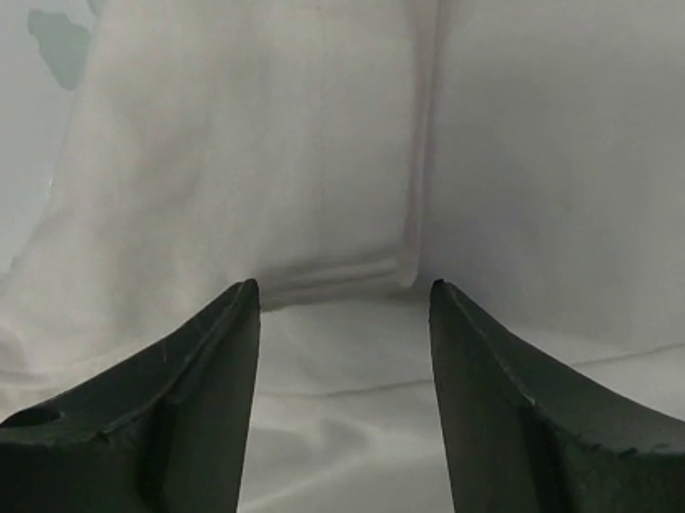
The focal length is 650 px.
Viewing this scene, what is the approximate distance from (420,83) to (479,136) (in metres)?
0.017

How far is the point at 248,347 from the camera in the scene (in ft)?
0.428

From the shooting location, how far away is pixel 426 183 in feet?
0.461

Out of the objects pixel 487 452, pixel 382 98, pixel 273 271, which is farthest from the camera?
pixel 273 271

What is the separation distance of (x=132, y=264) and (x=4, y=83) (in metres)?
0.053

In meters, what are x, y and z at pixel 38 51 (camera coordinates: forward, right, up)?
(0.147, -0.070, 0.047)

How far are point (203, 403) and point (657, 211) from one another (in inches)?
3.96

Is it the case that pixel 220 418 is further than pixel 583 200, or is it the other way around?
pixel 583 200

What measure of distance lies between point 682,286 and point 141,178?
0.124 meters

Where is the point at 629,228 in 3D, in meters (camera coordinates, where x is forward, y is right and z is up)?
(0.138, 0.061, 0.006)

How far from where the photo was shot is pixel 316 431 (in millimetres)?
171

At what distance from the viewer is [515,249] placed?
14.5cm

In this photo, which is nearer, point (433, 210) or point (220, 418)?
point (220, 418)

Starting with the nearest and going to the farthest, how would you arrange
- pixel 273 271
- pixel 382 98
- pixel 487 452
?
pixel 487 452 < pixel 382 98 < pixel 273 271

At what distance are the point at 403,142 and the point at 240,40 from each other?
0.132 ft

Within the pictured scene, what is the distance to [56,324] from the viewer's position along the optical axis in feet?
0.542

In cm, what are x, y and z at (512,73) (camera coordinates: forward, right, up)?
(12.7, 3.4, 3.6)

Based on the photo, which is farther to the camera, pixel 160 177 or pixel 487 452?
pixel 160 177

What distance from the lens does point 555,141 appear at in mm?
132

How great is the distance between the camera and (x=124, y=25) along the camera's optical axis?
0.136 metres

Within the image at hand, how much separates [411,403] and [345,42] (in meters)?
0.089

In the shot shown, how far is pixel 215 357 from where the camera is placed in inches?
3.97

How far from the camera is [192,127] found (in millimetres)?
143
